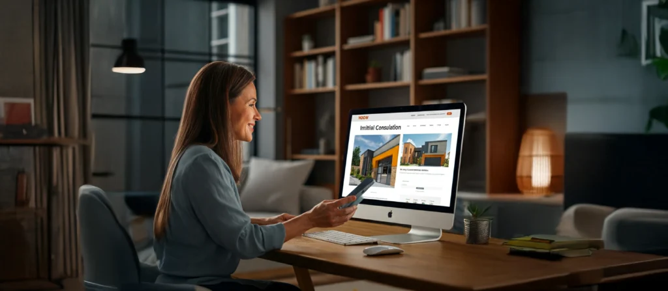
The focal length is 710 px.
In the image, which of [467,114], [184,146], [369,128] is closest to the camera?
[184,146]

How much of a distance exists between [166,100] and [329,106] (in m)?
1.38

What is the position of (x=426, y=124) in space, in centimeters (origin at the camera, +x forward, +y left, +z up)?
(218, -29, 6)

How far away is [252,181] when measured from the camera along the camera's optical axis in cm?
527

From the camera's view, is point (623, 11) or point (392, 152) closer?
point (392, 152)

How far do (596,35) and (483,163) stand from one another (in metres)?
1.13

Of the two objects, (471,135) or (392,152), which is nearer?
(392,152)

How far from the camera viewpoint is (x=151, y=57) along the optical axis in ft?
18.7

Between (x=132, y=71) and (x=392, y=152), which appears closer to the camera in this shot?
(x=392, y=152)

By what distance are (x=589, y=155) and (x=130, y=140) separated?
11.1 feet

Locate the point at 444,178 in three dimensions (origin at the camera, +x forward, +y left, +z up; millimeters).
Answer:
(2098, -328, -97)

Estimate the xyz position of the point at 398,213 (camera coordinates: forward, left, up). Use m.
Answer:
(2.23, -0.20, -0.22)

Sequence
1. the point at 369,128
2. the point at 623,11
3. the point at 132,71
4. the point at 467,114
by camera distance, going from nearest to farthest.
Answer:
the point at 369,128
the point at 623,11
the point at 467,114
the point at 132,71

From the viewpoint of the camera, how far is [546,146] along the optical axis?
4270 mm

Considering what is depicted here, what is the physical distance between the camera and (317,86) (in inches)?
236

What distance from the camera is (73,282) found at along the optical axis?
4.24m

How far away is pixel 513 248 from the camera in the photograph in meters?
1.91

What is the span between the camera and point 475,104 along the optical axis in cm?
478

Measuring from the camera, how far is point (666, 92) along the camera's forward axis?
12.4 feet

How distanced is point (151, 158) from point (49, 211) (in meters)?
1.45

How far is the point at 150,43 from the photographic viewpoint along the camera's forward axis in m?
5.68

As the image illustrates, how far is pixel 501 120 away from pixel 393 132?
2347mm

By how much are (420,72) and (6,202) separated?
280cm
